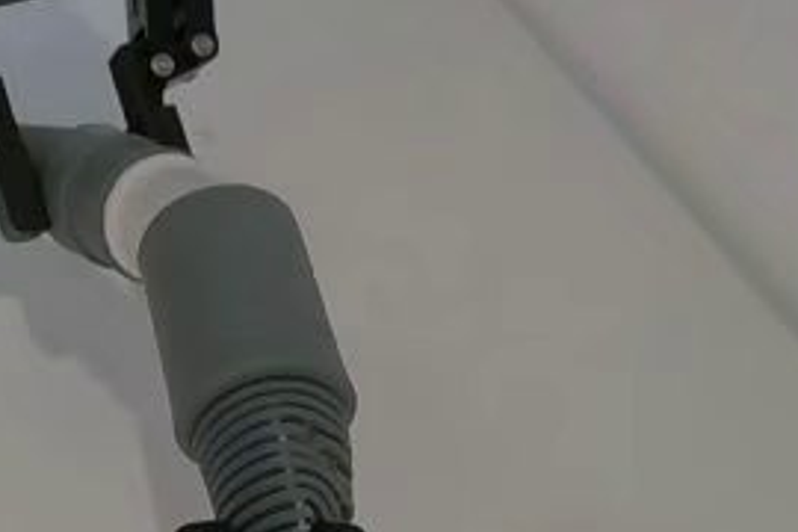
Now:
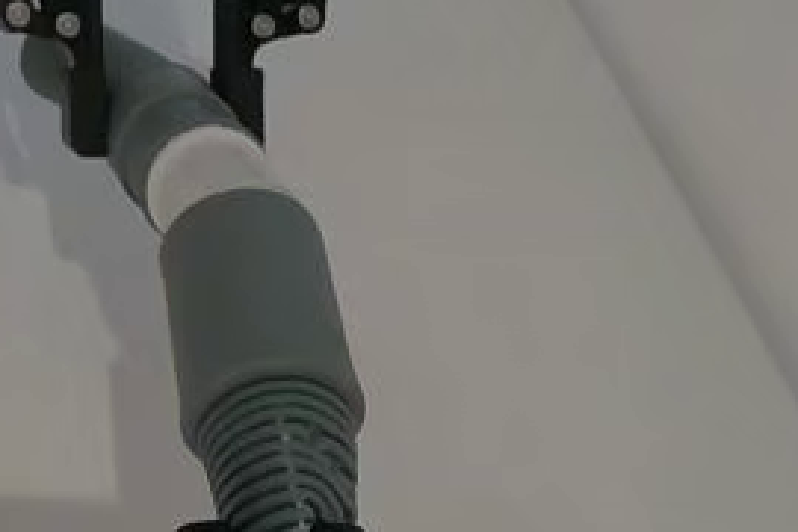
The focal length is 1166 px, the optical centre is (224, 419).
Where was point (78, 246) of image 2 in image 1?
[52, 343]
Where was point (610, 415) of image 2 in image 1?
[614, 408]
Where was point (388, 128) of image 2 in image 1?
[346, 176]
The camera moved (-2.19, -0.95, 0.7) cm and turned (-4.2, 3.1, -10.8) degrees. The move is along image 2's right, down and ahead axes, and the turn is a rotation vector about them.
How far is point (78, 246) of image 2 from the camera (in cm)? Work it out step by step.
In image 1: (52, 343)
Lens distortion: small
With the camera's turn undone = (52, 343) rotated by (4.2, -3.1, 10.8) degrees = (11, 218)
Parallax in x = 11 - 78 = -67 px
Pixels from centre = 11 - 224 = -213 px
Depth = (focal length * move right - pixels from centre * move ahead) / parallax = (1166 * (-2.19) - (-213) * 0.7) / (-67) = (-2553.54 - (-149.1)) / (-67) = -2404.44 / (-67) = 35.9 cm
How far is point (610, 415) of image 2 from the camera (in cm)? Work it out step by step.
In image 1: (614, 408)
Lens distortion: small
With the camera's turn undone = (614, 408) rotated by (4.2, -3.1, 10.8) degrees = (549, 390)
Parallax in x = 549 - 610 = -61 px
Pixels from centre = 549 - 224 = 325 px
Depth = (focal length * move right - pixels from centre * move ahead) / parallax = (1166 * (-2.19) - 325 * 0.7) / (-61) = (-2553.54 - 227.5) / (-61) = -2781.04 / (-61) = 45.6 cm
